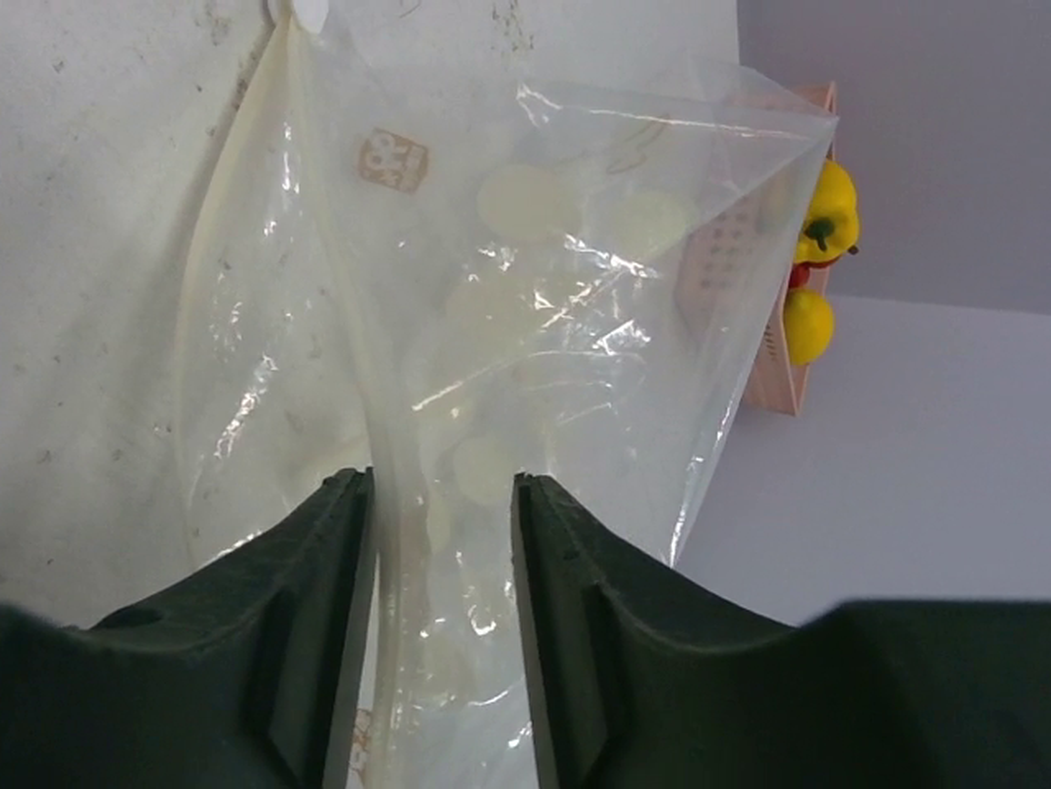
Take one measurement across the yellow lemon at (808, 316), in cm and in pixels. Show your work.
True span ~ 6.8 cm
Opposite edges: (808, 290), (808, 362)
Apparent span = 362 - 290 = 72 px
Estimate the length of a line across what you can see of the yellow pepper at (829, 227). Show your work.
True span ~ 7.4 cm
Opposite edges: (824, 261), (840, 166)
Apparent span = sqrt((840 - 824)**2 + (261 - 166)**2) = 96 px
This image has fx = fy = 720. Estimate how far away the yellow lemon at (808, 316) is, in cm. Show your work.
Distance = focal length * true span / apparent span = 720 * 6.8 / 72 = 68.0 cm
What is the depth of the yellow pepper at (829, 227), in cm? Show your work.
Distance = focal length * true span / apparent span = 720 * 7.4 / 96 = 55.5 cm
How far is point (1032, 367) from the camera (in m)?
0.734
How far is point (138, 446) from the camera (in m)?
0.179
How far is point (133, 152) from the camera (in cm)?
16.5
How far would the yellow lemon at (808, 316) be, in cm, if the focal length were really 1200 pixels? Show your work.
Distance = focal length * true span / apparent span = 1200 * 6.8 / 72 = 113.3 cm
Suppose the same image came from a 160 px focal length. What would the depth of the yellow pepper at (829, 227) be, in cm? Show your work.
Distance = focal length * true span / apparent span = 160 * 7.4 / 96 = 12.3 cm
